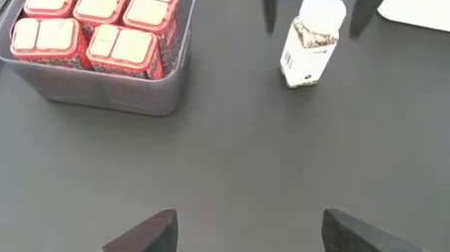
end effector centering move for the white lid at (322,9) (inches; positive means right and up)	3.7, 4.0
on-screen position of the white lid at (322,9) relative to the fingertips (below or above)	above
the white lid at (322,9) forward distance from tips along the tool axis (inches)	10.4
